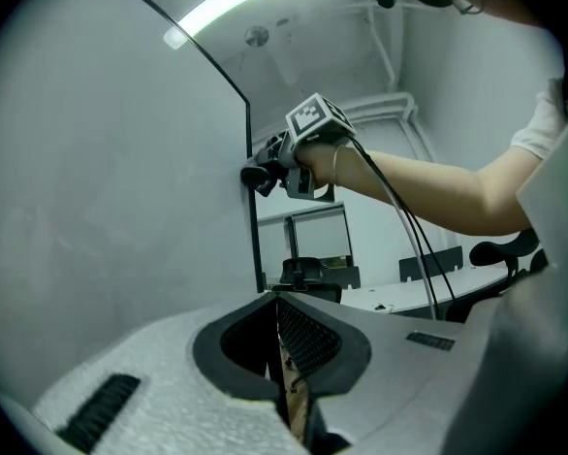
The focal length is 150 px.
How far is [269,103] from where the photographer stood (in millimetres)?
1862

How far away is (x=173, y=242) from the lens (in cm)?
14.4

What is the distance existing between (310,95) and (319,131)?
8.097 ft

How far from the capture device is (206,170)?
8.09 inches

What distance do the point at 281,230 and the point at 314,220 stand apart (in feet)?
1.626

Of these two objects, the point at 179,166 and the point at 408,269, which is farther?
the point at 408,269

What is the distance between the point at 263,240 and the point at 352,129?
2103mm

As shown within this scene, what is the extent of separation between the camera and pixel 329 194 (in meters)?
0.248

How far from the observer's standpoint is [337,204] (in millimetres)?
1789

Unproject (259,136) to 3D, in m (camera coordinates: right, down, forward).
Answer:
(-0.337, -1.282, 1.820)

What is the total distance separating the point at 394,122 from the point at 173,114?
2.538 metres

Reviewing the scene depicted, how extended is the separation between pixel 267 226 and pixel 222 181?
1982 mm

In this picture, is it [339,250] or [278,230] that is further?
[278,230]

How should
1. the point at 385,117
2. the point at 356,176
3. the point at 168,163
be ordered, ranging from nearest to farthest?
1. the point at 168,163
2. the point at 356,176
3. the point at 385,117

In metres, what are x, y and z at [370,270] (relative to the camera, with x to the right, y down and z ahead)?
(0.961, 0.475, 1.467)

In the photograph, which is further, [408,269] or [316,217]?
[316,217]

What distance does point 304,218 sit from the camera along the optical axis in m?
2.037

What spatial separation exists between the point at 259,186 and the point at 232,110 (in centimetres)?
22.2

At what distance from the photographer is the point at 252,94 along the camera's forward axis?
1.704 meters

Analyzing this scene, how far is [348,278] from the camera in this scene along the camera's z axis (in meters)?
1.493

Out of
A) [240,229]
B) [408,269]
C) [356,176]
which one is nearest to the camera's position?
[356,176]

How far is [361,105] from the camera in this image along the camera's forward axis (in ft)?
4.543

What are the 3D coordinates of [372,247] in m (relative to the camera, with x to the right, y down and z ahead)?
(0.993, 0.231, 1.501)
